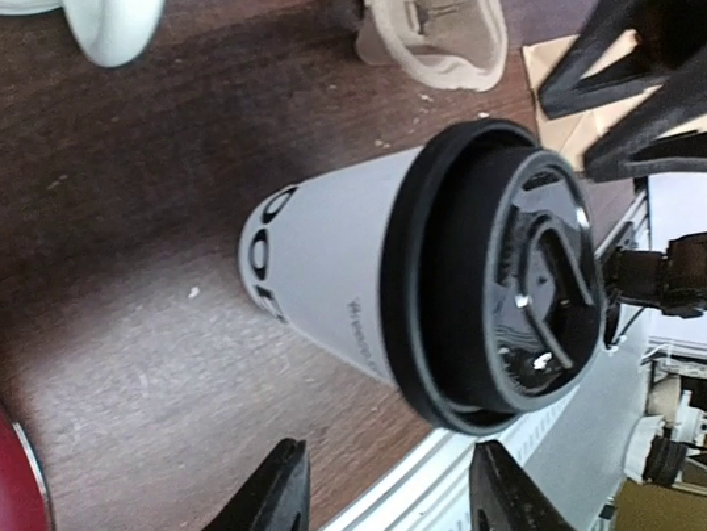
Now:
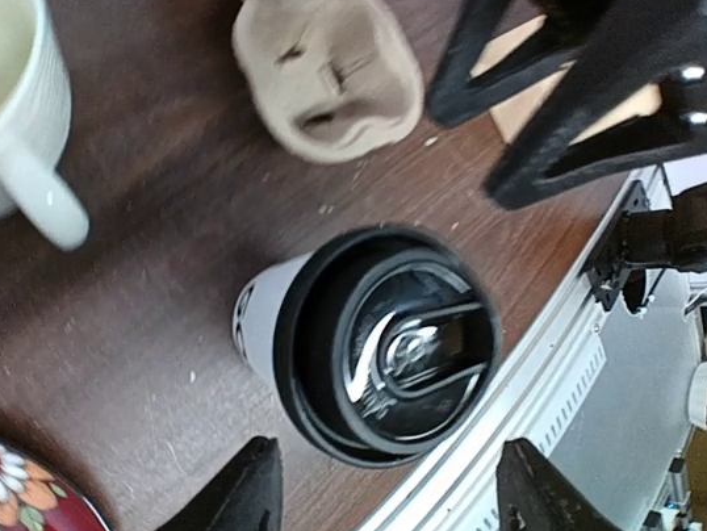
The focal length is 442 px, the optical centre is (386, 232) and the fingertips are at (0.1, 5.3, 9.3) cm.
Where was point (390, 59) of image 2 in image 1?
[486, 13]
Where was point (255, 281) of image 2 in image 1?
[296, 186]
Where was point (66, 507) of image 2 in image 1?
out of view
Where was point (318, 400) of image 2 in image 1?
[440, 317]
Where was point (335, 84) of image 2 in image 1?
[417, 23]
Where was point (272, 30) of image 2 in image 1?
out of view
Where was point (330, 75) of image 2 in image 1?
[415, 12]
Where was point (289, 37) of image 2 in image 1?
out of view
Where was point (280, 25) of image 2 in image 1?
out of view
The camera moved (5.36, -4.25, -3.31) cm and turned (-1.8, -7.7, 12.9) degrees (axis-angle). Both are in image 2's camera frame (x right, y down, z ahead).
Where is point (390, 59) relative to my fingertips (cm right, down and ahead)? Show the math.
In image 1: (486, 13)
Lens distortion: significant, but it mostly cancels in the depth
Without the rotation = (486, 13) rotated by (1.8, 7.7, -12.9) degrees = (496, -37)
Parallax in x = 496 - 390 = 106 px
Pixels from centre = 496 - 386 = 110 px
Depth = (focal length * move right - pixels from centre * move ahead) / parallax = (442 * 5.36 - 110 * (-3.31)) / 106 = (2369.12 - (-364.1)) / 106 = 2733.22 / 106 = 25.8 cm
Right of the camera ≈ 0.3 cm
Down from the camera ≈ -10.6 cm
From the fingertips = (right, down, depth) - fingertips = (0.3, -10.6, 25.8) - (0.1, 5.3, 9.3) = (0.2, -15.9, 16.5) cm
Between the fingers? no
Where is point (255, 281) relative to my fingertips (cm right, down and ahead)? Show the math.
In image 1: (296, 186)
Lens distortion: small
Without the rotation = (296, 186) rotated by (1.8, 7.7, -12.9) degrees = (347, 187)
Parallax in y = 187 - 281 = -94 px
Pixels from centre = 187 - 232 = -45 px
Depth = (focal length * move down - pixels from centre * move ahead) / parallax = (442 * (-4.25) - (-45) * (-3.31)) / (-94) = (-1878.5 - 148.95) / (-94) = -2027.45 / (-94) = 21.6 cm
Right of the camera ≈ -6.6 cm
Down from the camera ≈ 2.5 cm
From the fingertips = (right, down, depth) - fingertips = (-6.6, 2.5, 21.6) - (0.1, 5.3, 9.3) = (-6.7, -2.8, 12.3) cm
Between the fingers? no
